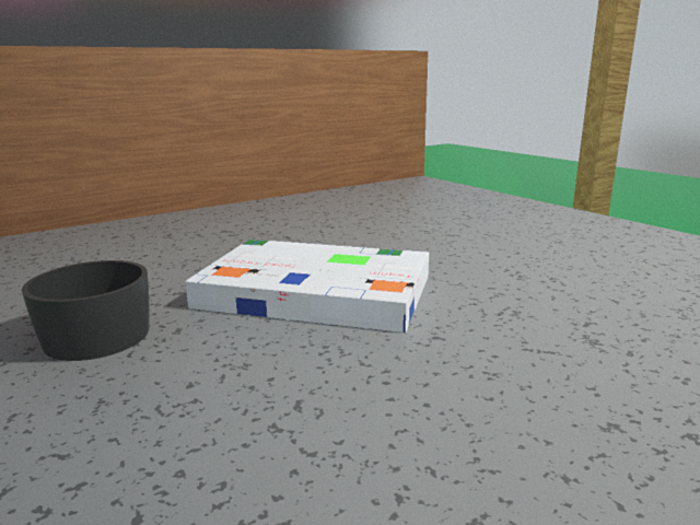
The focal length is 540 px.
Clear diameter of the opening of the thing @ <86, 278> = 0.100 m
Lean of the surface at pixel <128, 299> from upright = 3 deg
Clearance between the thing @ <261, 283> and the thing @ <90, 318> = 0.044 m
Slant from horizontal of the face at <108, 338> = 83 deg
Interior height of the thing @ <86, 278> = 0.058 m
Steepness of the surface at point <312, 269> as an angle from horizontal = 0 deg
